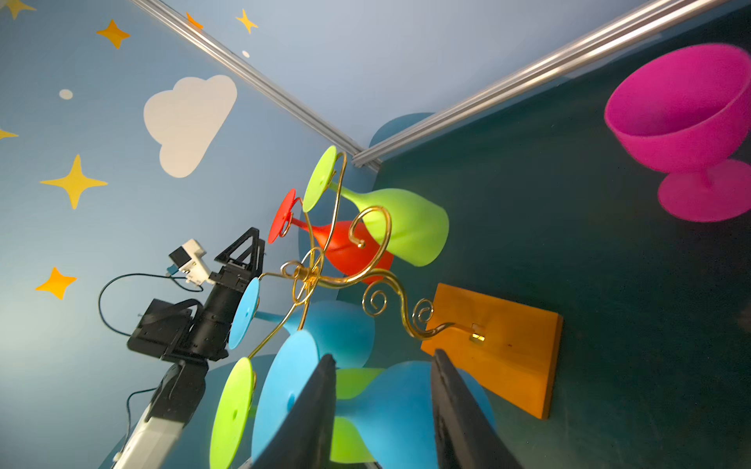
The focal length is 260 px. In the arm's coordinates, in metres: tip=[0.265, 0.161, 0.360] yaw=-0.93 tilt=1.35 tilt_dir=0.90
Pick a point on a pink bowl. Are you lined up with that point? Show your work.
Pink bowl: pixel (679, 108)
Where the gripper would land if lowered vertically: (646, 437)
Gap right in the image ≈ 0.182 m
Gap up in the image ≈ 0.215 m
Image right, in the arm's axes = (cos(yaw), sin(yaw)) = (cos(-0.93), sin(-0.93)) = (0.598, -0.802)
Image up, in the arm's axes = (-sin(yaw), cos(yaw)) = (0.802, 0.598)
Move = gap right × image right + gap up × image up = 0.182 × (0.598, -0.802) + 0.215 × (0.802, 0.598) = (0.281, -0.017) m
New position = tip + move = (0.265, 0.161) + (0.281, -0.017) = (0.546, 0.144) m
Distance to move = √(0.281² + (-0.017)²) = 0.282 m
Lined up (within 0.02 m)? 0.282 ≥ 0.02, so no
